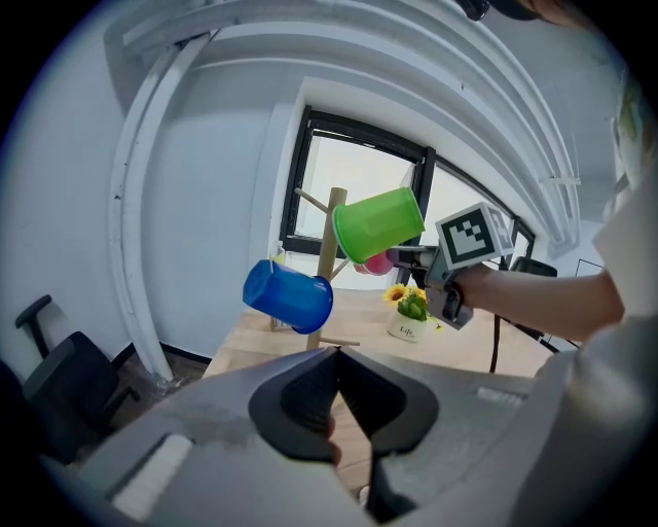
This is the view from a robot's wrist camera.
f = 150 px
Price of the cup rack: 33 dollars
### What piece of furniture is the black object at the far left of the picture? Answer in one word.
Chair

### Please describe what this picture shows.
A gripper faces a wooden table in a white room, where colourful cups are on a wooden stand near a potted plant with yellow flowers and a person's arm reaches in from the right.

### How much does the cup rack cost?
The cup rack costs 33 dollars.

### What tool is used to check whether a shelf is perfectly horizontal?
A spirit level

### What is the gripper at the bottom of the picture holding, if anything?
Nothing, it looks empty

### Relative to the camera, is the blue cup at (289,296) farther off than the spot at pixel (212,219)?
nope

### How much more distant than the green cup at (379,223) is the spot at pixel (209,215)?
46.9 centimeters

